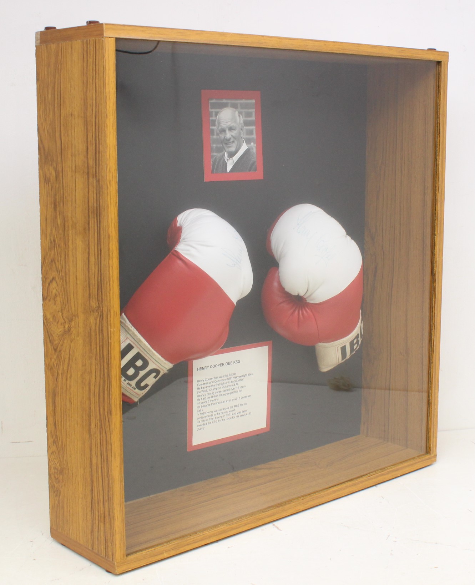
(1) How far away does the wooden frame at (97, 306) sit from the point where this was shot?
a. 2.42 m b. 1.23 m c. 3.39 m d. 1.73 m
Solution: b
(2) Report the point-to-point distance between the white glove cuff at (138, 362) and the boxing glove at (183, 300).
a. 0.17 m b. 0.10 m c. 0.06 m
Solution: b
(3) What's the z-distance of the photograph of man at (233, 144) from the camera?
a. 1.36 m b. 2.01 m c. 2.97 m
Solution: a
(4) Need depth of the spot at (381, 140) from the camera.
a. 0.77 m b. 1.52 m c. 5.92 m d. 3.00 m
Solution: b
